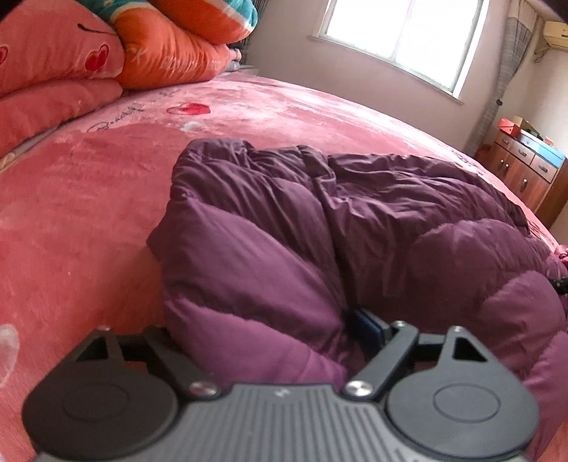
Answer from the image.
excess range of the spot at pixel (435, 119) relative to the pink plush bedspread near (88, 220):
1.661 m
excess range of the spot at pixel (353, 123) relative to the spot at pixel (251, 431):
0.584 m
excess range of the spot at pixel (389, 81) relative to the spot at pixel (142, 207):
1.553 m
